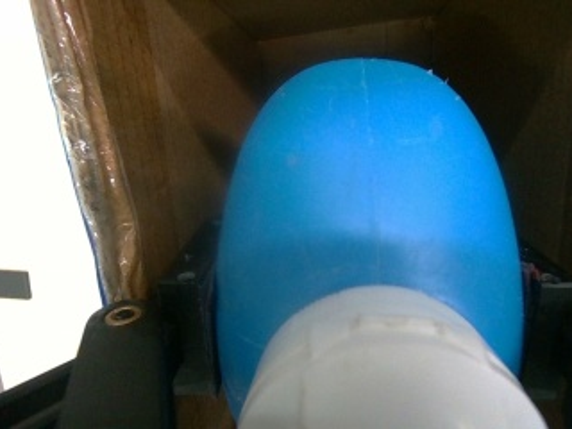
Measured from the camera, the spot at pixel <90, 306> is 11.3 inches away.
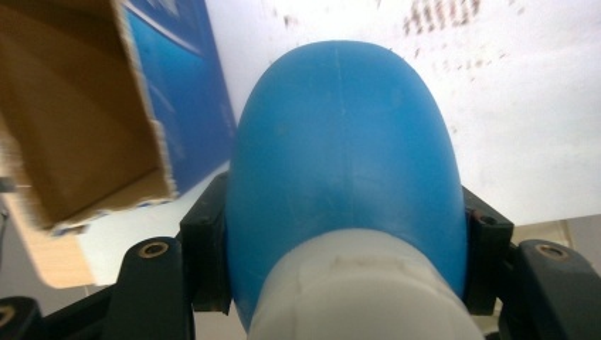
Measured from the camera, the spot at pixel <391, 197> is 2.7 inches away.
